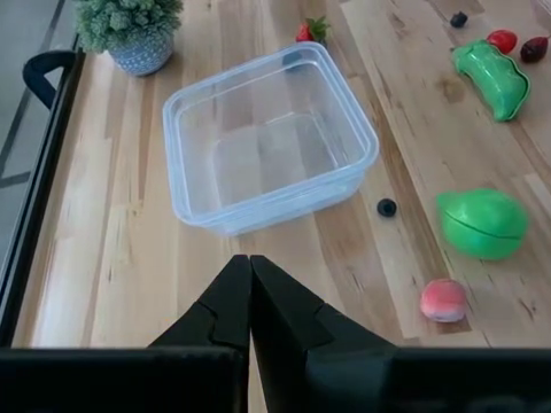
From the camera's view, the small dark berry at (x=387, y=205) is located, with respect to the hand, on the right.
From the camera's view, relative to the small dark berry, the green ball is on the right.
